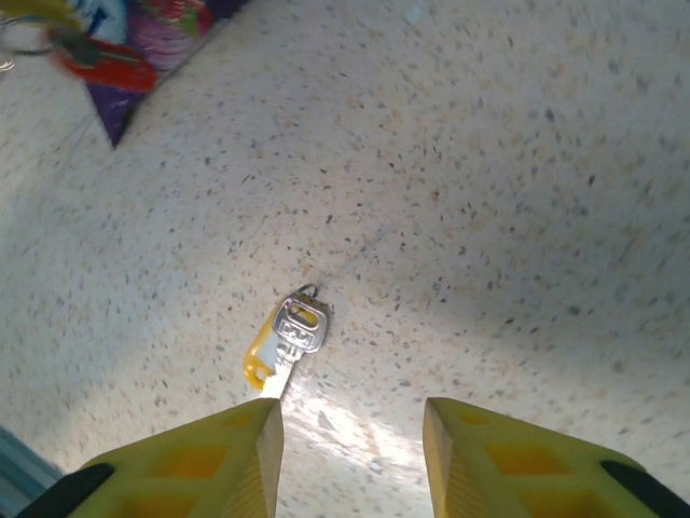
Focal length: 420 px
fingertips to the key at (293, 332) along approach axis - 8.6 centimeters.
fingertips to the red clip at (108, 70) along approach axis - 14.9 centimeters.
left/right shift for the key at (293, 332) - Left: 2.5 centimeters.
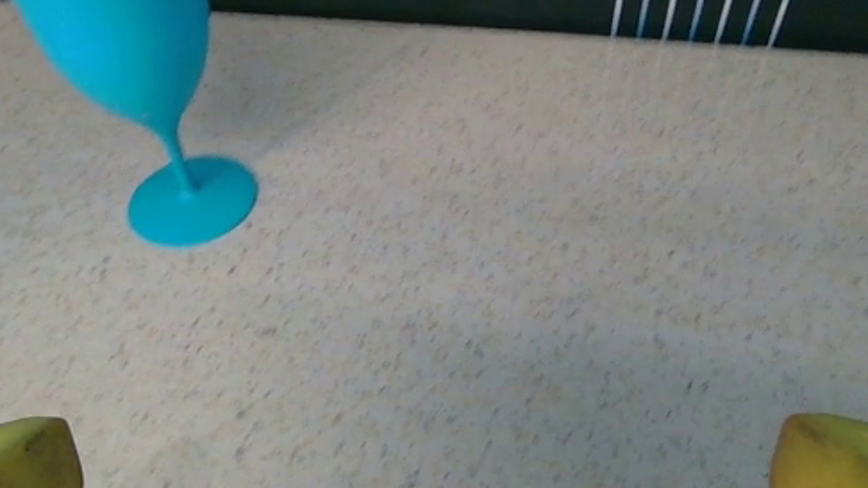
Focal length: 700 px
fingertips to the blue goblet at (125, 25) along approach axis - 21.9 centimeters.
left/right shift for the blue goblet at (125, 25) - Left: 12.1 centimeters.
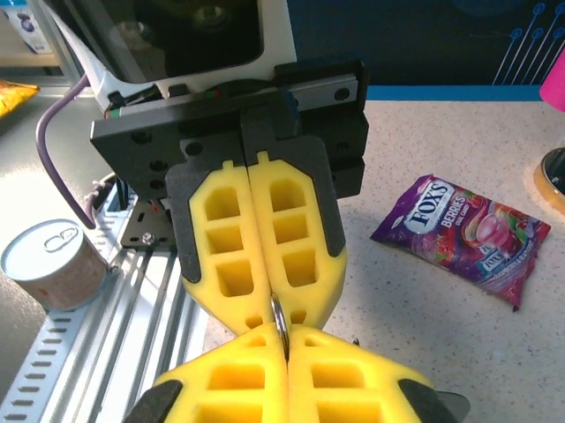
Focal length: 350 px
fingertips to the can at (48, 265) along approach axis - 19.5 centimeters.
left/right shift for the can at (48, 265) - Left: 22.0 centimeters.
